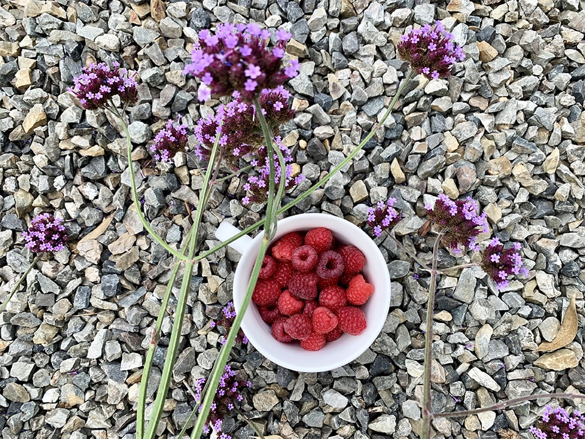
[request] How much distance separates the camera from the bowl of raspberries at pixel (313, 292)? In cm, please.
[reply] 40.2
[request] Judging by the image, how wide do you think the pile of raspberries at pixel (312, 288) is? In cm, please.
[reply] 7.2
[request] How wide is the white ceramic cup, for grasping purposes? In cm, please.
[reply] 9.4
[request] What's the actual width across the bowl of raspberries at pixel (313, 292)? In cm, please.
[reply] 9.4
[request] I'm trying to figure out if the verbena flower head at pixel (239, 61) or the pile of raspberries at pixel (312, 288) is closer to the camera. Which?
[reply] verbena flower head
